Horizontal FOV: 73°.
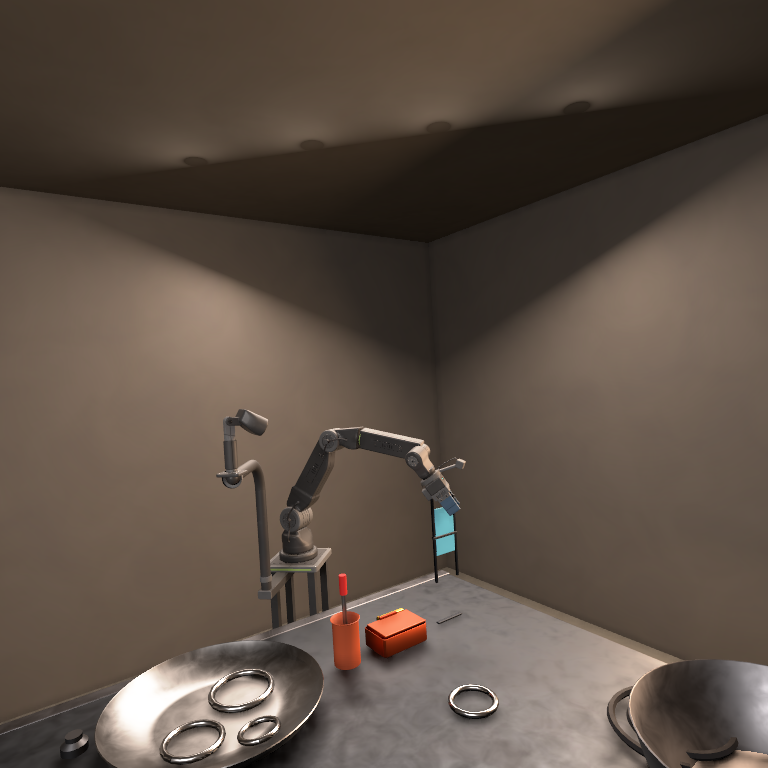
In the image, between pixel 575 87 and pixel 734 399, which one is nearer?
pixel 575 87

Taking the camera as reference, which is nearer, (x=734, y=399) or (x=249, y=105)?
(x=249, y=105)

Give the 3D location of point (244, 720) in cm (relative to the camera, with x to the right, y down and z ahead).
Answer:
(-30.7, 74.1, 114.0)

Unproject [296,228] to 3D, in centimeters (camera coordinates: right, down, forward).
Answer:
(-57.4, -102.0, 339.4)

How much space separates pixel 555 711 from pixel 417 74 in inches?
74.78

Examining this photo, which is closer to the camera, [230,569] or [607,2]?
[607,2]

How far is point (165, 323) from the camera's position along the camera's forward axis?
291.3 centimetres

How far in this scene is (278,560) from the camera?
1.799 metres

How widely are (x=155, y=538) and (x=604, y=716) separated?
8.112ft

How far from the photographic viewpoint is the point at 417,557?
3.911 m

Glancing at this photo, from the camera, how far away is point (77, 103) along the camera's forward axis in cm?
182.1

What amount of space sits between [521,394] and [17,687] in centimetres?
313.0

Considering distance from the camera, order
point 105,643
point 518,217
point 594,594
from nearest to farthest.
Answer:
point 105,643
point 594,594
point 518,217

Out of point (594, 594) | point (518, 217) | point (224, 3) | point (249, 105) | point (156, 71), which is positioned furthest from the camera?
point (518, 217)

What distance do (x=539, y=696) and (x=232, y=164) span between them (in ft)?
7.762

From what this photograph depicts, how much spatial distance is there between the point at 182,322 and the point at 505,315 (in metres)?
2.026

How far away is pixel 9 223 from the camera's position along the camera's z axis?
2.512m

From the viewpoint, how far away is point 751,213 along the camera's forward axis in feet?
7.471

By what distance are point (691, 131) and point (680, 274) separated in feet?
2.095

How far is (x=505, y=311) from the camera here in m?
3.448

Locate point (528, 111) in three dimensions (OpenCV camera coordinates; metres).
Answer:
(0.578, -1.089, 2.068)

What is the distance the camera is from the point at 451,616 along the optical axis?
156.7cm

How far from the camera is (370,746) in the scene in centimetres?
104.8
